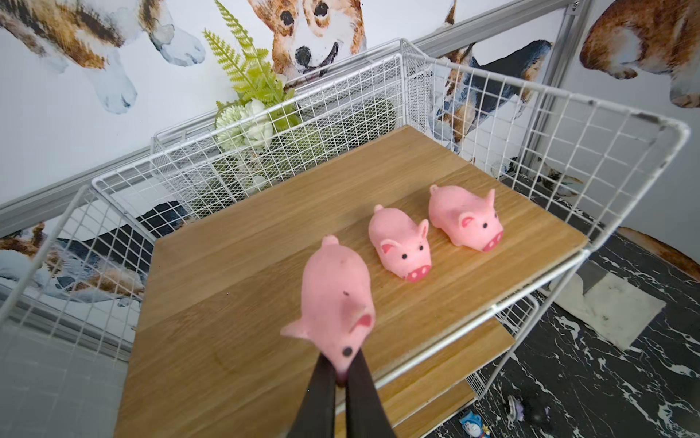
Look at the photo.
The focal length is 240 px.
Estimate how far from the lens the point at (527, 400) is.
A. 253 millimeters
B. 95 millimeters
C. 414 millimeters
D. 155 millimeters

C

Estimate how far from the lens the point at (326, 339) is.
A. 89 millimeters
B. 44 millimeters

A

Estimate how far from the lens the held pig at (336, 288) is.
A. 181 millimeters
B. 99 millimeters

B

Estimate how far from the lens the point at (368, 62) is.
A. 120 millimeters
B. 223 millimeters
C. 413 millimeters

C

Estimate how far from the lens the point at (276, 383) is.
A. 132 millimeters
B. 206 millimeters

A

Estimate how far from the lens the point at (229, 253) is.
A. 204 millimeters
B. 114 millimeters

A

